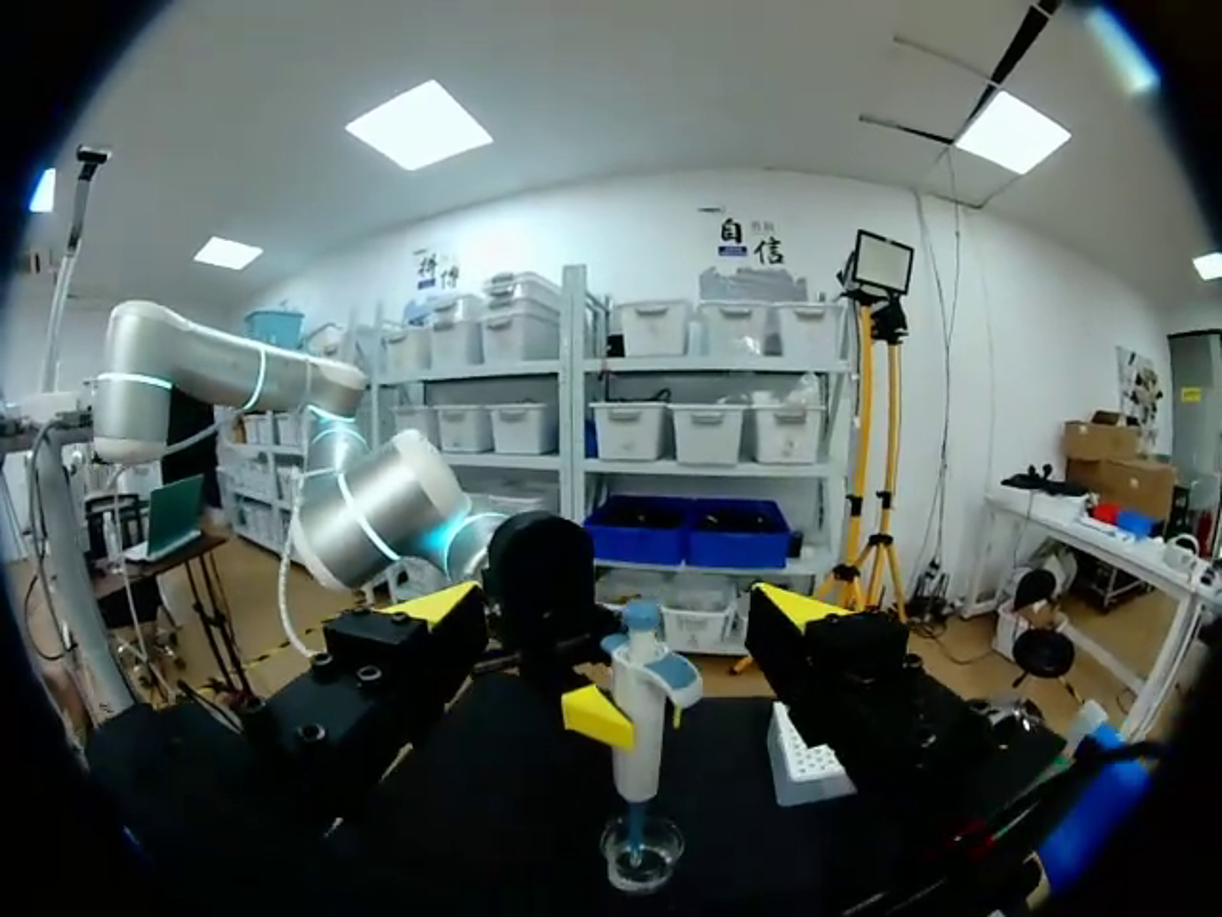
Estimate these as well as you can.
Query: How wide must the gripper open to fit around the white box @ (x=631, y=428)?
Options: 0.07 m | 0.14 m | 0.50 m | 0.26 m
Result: 0.26 m
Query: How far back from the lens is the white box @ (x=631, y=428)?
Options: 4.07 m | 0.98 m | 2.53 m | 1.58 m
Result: 1.58 m
